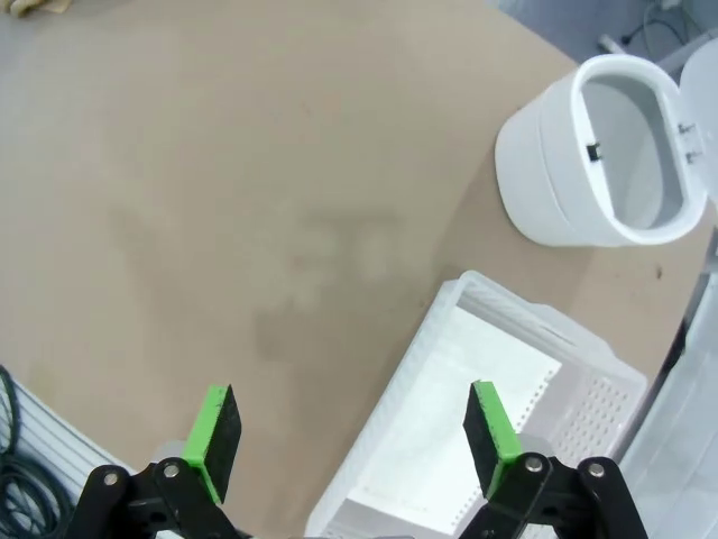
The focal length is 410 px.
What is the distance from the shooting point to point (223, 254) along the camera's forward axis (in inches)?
13.27

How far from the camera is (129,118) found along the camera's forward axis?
32.1cm

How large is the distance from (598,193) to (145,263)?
1.182 ft

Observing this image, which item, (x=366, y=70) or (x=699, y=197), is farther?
(x=366, y=70)

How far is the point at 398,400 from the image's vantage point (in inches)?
11.66

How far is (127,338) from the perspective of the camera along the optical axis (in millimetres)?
335

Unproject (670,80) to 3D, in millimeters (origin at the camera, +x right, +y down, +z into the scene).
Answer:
(234, -149, 214)

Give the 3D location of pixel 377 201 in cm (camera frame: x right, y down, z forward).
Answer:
(1.6, -6.6, 34.4)

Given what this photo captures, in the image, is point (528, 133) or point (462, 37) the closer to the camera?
point (528, 133)

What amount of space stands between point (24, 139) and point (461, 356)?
0.503 metres

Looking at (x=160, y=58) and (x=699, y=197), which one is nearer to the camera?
(x=699, y=197)

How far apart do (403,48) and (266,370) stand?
1.043 feet

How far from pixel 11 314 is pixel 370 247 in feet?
1.279

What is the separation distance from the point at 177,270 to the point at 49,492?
53.3 centimetres

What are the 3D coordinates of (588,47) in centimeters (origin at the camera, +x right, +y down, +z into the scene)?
(92.7, -93.3, 127.1)

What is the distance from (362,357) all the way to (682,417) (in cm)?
152.5

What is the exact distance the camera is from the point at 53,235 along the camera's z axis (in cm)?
32.2

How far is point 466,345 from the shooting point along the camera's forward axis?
35.2cm

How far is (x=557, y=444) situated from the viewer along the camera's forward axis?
0.361 meters

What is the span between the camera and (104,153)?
12.65 inches

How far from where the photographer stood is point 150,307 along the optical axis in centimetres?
33.5
